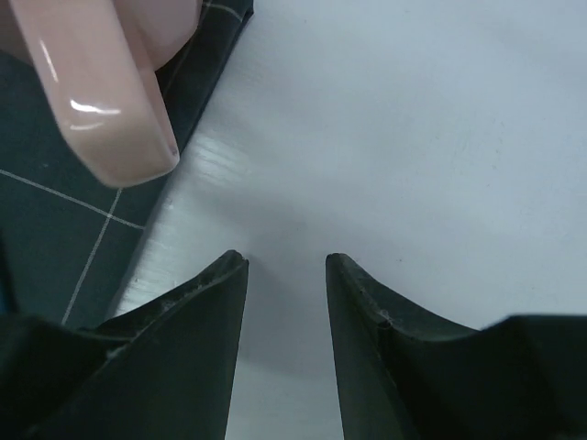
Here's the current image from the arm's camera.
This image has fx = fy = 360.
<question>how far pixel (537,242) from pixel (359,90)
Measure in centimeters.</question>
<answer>13.2</answer>
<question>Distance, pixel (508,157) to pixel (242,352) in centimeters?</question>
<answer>17.2</answer>
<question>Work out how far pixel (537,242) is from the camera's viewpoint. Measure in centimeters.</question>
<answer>19.9</answer>
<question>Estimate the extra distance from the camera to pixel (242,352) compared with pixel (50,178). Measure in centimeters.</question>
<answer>2.3</answer>
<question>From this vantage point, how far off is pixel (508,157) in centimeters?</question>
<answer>19.3</answer>
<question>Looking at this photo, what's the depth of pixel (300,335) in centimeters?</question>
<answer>17.2</answer>
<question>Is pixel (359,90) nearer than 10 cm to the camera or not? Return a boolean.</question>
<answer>false</answer>
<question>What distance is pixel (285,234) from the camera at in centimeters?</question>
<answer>16.8</answer>
